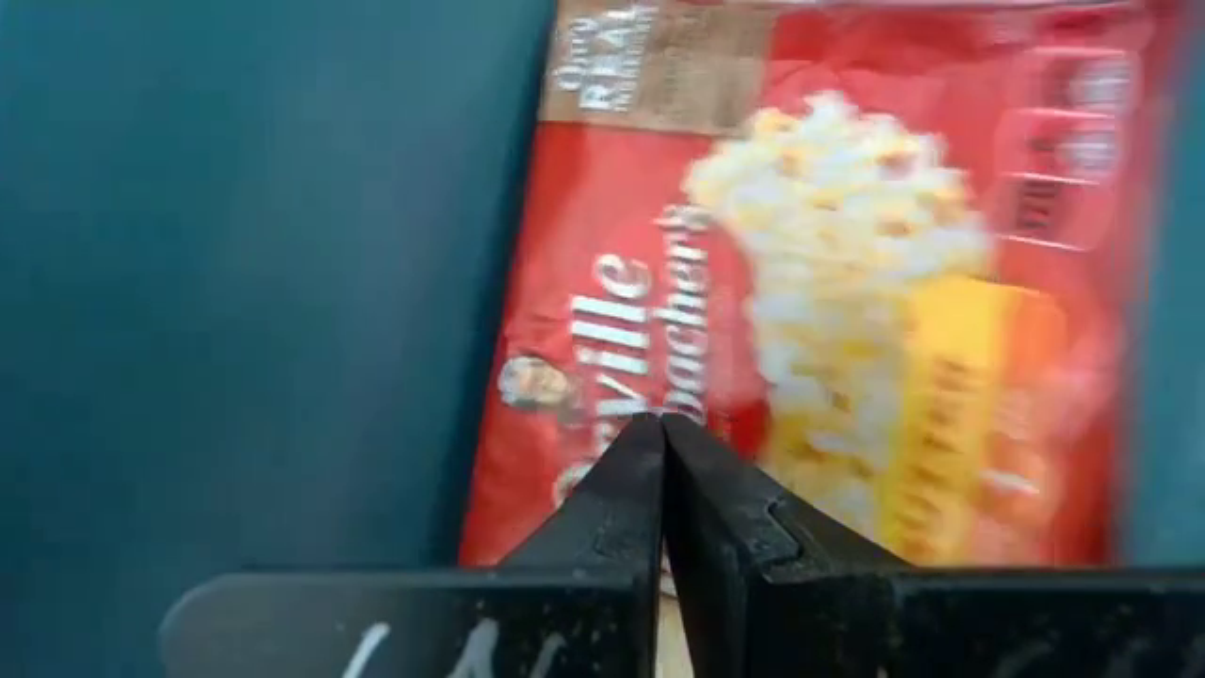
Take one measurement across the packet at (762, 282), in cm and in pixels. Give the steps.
Real size ~ 11.1 cm
Opposite edges: (510, 282), (1139, 284)
Size in pixels = sqrt((1139 - 510)**2 + (284 - 282)**2) = 629 px
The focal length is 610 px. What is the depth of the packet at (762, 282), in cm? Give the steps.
Depth = focal length * real size / size in pixels = 610 * 11.1 / 629 = 10.8 cm
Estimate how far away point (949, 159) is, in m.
0.107
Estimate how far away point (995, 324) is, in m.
0.102
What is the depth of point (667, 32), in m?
0.125
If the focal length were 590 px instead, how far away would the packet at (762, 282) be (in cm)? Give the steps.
Depth = focal length * real size / size in pixels = 590 * 11.1 / 629 = 10.4 cm
